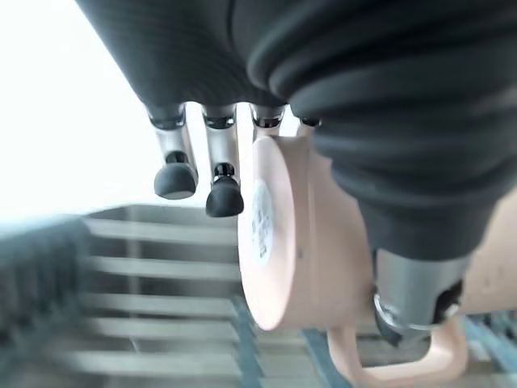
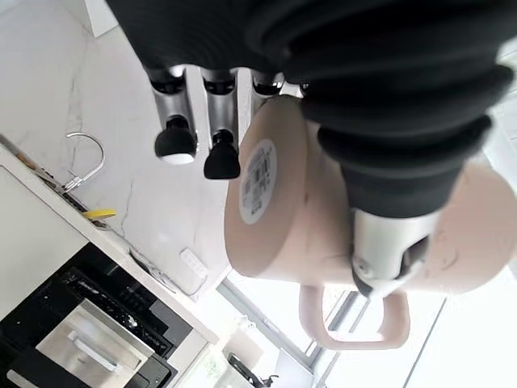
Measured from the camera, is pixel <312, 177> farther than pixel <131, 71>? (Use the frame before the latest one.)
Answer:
yes
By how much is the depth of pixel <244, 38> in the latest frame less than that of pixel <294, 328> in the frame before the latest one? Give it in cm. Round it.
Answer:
5 cm
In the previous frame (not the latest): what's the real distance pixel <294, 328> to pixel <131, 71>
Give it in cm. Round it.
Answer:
about 11 cm
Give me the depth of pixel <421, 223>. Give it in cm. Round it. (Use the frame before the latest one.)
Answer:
about 7 cm
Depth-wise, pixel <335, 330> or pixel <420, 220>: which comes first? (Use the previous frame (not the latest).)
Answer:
pixel <420, 220>
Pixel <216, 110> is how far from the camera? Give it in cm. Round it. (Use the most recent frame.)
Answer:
about 13 cm
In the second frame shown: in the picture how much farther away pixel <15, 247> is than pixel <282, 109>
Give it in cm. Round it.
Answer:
about 77 cm
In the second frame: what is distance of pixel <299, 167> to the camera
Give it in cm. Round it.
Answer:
about 9 cm
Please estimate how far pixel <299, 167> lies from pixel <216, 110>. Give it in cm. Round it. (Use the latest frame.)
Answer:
about 6 cm
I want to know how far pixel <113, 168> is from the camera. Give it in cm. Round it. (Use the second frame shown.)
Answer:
about 148 cm
